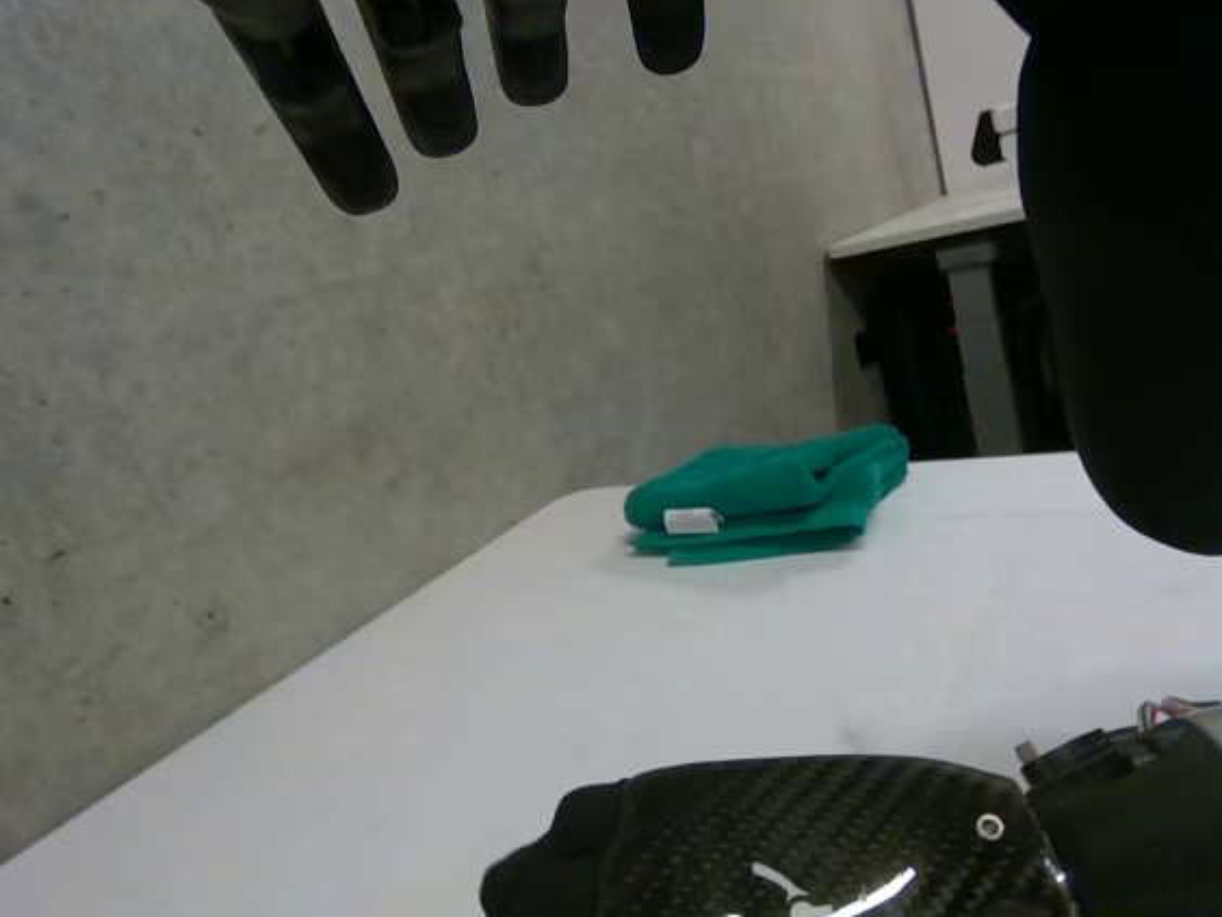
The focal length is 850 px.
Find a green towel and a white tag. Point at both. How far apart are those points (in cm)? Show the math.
Green towel: at (807, 495), depth ≈ 66.1 cm
White tag: at (681, 521), depth ≈ 71.1 cm
Gap in the image plane ≈ 10.2 cm
Depth gap = 71.1 - 66.1 = 5.0 cm
Total distance = √(gap in the image plane² + depth gap²) = √(10.2² + 5.0²) = 11.4 cm
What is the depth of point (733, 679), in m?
0.519
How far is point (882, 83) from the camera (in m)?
2.339
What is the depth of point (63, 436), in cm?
58.9
